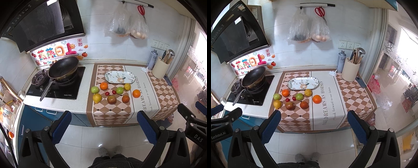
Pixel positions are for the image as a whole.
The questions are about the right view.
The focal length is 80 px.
Looking at this picture, how long is the empty oval floral plate at (303,83)? Round it. Answer in a sentence. Answer: The estimate for the length of the empty oval floral plate at (303,83) is 29 cm.
What distance is the smartphone at (361,82) from the camera at? Round it. Answer in a sentence. Answer: The distance from the camera to the smartphone at (361,82) is 73 cm.
How far do you reckon the smartphone at (361,82) is from the empty oval floral plate at (303,83)? Round it. Answer in a sentence. Answer: The Euclidean distance from the smartphone at (361,82) to the empty oval floral plate at (303,83) measures 59 cm.
